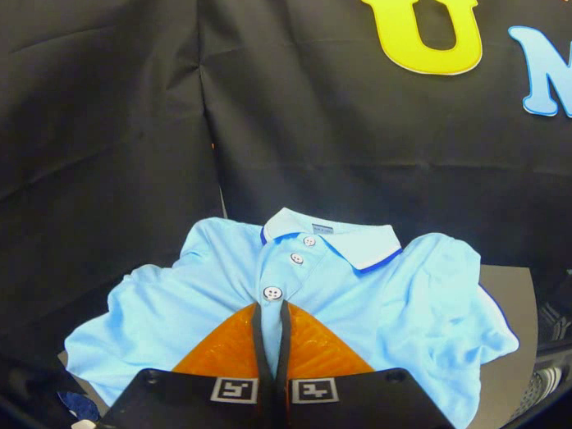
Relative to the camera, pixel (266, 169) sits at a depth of 76.9cm.
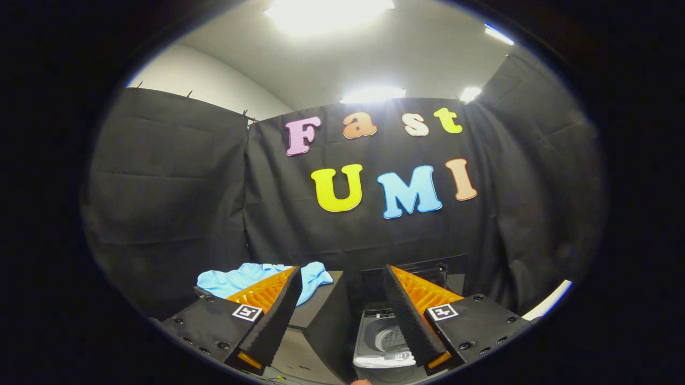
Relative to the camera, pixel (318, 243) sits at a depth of 103.8cm.
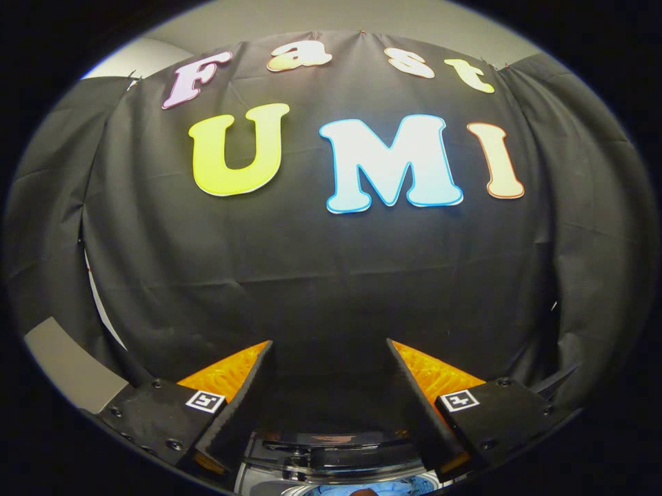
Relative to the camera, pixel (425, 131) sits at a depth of 50.5cm.
